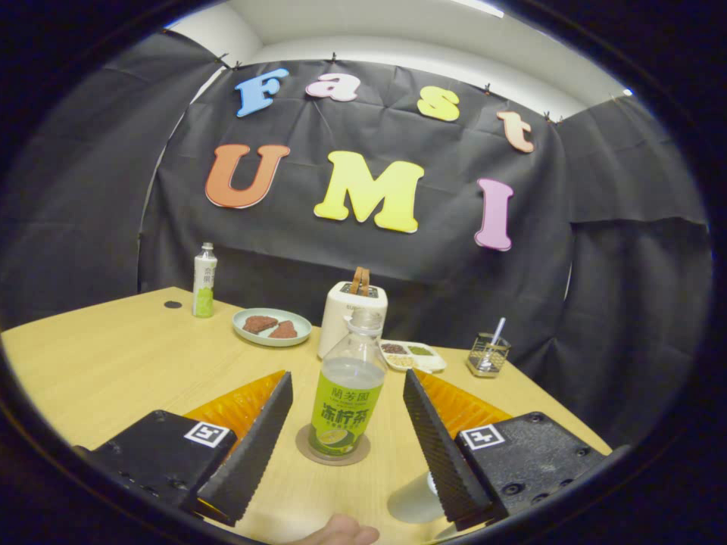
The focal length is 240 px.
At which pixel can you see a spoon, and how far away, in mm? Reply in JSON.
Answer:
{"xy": [497, 331], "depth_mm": 528}

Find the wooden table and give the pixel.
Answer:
[113,363]

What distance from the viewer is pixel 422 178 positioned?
0.778 m

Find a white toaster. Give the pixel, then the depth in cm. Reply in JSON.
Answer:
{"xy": [335, 320], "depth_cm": 46.6}

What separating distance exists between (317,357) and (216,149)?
97.3 cm

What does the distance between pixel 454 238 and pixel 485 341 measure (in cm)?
40.6

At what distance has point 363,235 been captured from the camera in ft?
2.555

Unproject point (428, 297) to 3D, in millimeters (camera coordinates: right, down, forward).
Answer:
(215, 92, 786)

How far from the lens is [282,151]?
756 millimetres

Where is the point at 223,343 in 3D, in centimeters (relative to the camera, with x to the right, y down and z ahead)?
(-30.5, 17.6, 44.7)

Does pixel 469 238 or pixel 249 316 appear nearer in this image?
pixel 249 316

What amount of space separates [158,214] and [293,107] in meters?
0.758

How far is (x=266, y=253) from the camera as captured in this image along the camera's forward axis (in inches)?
30.24

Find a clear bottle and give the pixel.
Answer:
(347, 386)

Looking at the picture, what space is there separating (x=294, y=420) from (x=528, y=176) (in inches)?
44.92

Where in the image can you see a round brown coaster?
[349, 459]

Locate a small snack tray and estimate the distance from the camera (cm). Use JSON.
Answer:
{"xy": [413, 356], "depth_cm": 55.2}

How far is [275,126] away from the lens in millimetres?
749

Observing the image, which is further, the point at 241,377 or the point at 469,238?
the point at 469,238

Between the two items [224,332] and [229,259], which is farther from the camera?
[229,259]

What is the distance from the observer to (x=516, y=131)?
2.435 feet

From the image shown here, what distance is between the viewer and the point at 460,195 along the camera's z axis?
77.5 cm

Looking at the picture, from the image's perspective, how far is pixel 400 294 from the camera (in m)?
0.784
